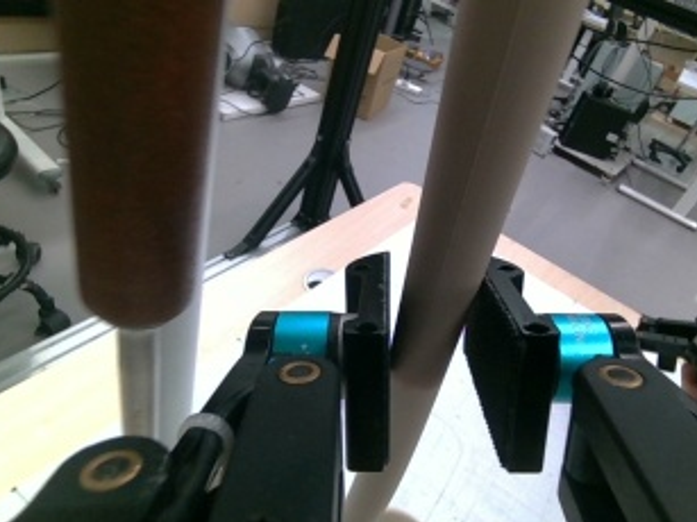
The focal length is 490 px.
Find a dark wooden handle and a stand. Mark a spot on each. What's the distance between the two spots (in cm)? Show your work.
Dark wooden handle: pixel (139, 46), depth ~ 4.5 cm
Stand: pixel (325, 169), depth ~ 158.6 cm
Offset across the image ~ 34.9 cm
Depth offset = 158.6 - 4.5 = 154.1 cm
Distance = sqrt(offset across the image**2 + depth offset**2) = sqrt(34.9**2 + 154.1**2) = 158.0 cm
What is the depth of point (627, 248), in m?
2.411
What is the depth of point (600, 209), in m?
2.700
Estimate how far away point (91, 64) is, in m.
0.055
